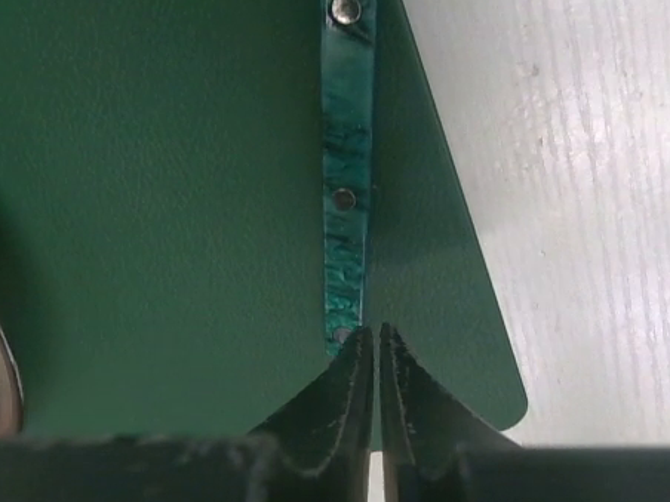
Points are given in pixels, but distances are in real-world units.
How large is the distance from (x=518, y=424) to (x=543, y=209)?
0.084 m

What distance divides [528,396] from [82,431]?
17.2 centimetres

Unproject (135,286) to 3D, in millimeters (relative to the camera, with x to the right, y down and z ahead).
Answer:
(-62, 11, 187)

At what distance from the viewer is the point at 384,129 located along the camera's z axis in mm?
146

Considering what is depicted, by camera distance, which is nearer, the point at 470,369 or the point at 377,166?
the point at 377,166

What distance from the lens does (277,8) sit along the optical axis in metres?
0.135

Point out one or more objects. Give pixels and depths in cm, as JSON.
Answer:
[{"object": "knife", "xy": [349, 142], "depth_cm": 14.3}]

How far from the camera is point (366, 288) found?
17.1cm

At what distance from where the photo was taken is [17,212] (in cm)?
17.8

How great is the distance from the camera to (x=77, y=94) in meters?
0.155

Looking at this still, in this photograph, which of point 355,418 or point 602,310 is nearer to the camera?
point 355,418

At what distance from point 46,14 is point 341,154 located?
0.255 feet

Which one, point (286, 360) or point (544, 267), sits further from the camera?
point (286, 360)

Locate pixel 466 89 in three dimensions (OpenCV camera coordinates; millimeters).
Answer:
(32, -39, 138)

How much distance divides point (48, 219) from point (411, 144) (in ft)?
0.362

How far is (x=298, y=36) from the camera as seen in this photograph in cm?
13.7

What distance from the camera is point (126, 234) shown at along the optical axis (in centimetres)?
17.6

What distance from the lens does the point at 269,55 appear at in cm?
14.1
